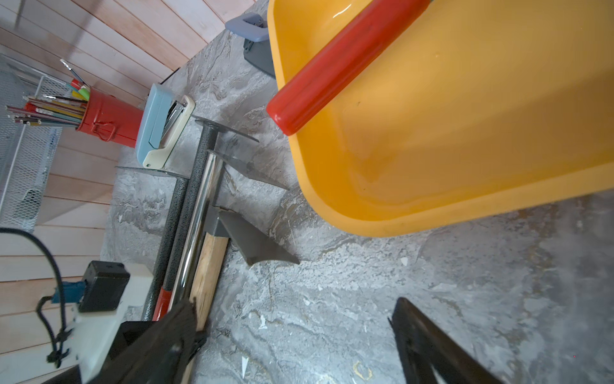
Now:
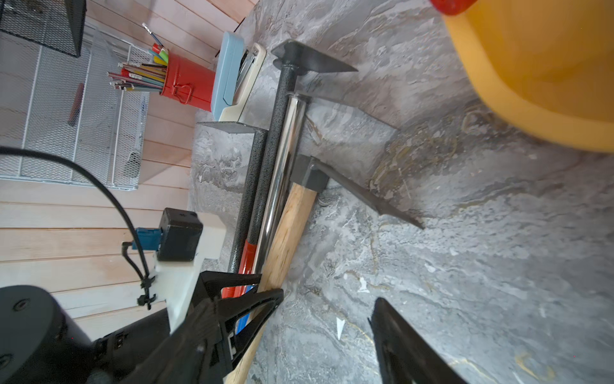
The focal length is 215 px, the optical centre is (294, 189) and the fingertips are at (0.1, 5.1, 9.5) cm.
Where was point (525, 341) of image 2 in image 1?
[357, 352]
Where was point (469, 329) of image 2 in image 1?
[329, 349]
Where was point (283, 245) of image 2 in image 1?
[200, 290]
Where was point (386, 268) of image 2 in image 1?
[279, 305]
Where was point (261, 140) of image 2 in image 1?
[182, 187]
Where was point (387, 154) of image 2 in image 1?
[281, 208]
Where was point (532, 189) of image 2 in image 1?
[358, 240]
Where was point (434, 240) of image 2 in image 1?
[309, 279]
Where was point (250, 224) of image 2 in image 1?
[166, 270]
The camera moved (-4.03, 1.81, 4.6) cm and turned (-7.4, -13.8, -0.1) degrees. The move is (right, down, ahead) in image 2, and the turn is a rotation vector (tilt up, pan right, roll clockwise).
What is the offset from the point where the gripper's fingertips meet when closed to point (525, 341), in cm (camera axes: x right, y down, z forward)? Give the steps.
Same point in image 1: (357, 352)
Lens distortion: small
Without the rotation = (357, 352) rotated by (7.4, 13.8, 0.1) degrees = (410, 326)
Disparity in x = 410 - 525 = -115 px
Pixels from centre = 410 - 294 = 116 px
Depth = (focal length * move right - pixels from centre * move ahead) / disparity = (215 * (-4.03) - 116 * 4.6) / (-115) = (-866.45 - 533.6) / (-115) = -1400.05 / (-115) = 12.2 cm
Right of the camera ≈ 13.1 cm
Down from the camera ≈ 8.1 cm
Offset = (right, down, depth) - fingertips = (13.1, 8.1, 12.2) - (0.1, 5.1, 9.5) = (13.0, 3.0, 2.7) cm
If I closed now, would that point be between the fingertips? no
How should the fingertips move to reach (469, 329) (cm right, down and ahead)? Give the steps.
Same point in image 1: (329, 349)
Lens distortion: small
Without the rotation = (329, 349) rotated by (7.4, 13.8, 0.1) degrees = (380, 318)
Disparity in x = 380 - 469 = -89 px
Pixels from centre = 380 - 294 = 86 px
Depth = (focal length * move right - pixels from centre * move ahead) / disparity = (215 * (-4.03) - 86 * 4.6) / (-89) = (-866.45 - 395.6) / (-89) = -1262.05 / (-89) = 14.2 cm
Right of the camera ≈ 11.6 cm
Down from the camera ≈ 8.7 cm
Offset = (right, down, depth) - fingertips = (11.6, 8.7, 14.2) - (0.1, 5.1, 9.5) = (11.5, 3.6, 4.7) cm
If I closed now, would that point be between the fingertips? no
